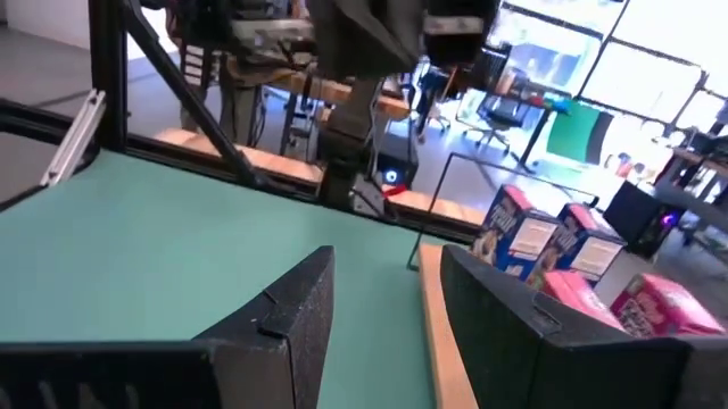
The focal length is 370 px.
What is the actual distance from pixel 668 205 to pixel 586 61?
5.178 ft

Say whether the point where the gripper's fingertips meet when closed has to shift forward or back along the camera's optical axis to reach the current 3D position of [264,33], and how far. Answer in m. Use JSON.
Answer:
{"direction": "forward", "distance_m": 0.133}

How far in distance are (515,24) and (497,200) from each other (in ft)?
11.930

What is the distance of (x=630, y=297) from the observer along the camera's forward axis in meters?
0.332

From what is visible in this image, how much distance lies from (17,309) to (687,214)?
158.67 inches

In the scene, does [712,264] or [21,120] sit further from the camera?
[712,264]

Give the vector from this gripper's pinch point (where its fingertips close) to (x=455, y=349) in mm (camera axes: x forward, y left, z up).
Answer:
(248, -79, -125)

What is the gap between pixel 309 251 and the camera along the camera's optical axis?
0.502 meters

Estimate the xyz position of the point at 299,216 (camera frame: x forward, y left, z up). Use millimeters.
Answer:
(574, 98, -23)

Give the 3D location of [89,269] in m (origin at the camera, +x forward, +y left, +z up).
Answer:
(0.376, 0.281, -0.071)

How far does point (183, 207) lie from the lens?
0.513 metres

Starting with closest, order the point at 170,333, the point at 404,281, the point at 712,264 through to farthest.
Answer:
the point at 170,333, the point at 404,281, the point at 712,264

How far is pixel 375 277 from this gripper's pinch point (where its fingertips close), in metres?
0.392

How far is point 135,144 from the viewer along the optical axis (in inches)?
23.82

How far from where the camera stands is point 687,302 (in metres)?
0.297

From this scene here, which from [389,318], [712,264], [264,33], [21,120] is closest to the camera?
[264,33]

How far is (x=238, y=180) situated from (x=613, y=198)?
3475 millimetres

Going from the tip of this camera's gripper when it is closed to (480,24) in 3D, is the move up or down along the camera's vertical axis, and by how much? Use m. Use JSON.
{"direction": "up", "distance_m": 0.144}

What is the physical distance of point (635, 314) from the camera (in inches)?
12.55

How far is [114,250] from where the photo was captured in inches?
16.06

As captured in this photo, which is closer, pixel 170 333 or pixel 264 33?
pixel 264 33

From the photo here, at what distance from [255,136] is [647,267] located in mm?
2916

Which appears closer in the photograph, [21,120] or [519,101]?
[21,120]

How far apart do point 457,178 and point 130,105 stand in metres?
2.874

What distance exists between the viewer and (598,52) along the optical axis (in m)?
3.492

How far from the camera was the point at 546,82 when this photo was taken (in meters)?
3.630

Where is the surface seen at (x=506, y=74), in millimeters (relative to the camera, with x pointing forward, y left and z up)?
(3609, -1412, 1245)
